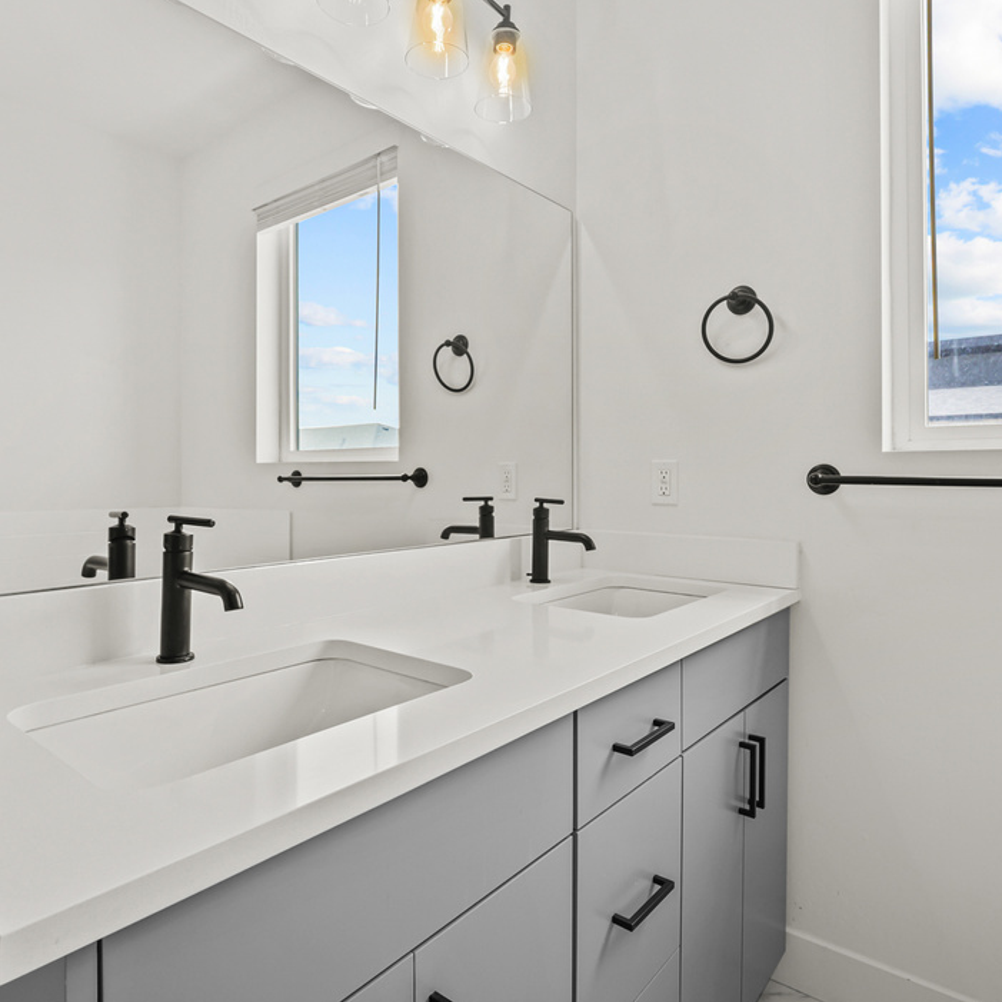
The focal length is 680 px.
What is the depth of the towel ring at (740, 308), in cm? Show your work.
Edge pixels: (740, 284), (740, 365)
True size: about 18.8 cm
Size in the image = 365 - 284 = 81 px
Distance from the camera = focal length * true size / size in the image = 680 * 18.8 / 81 = 157.8 cm
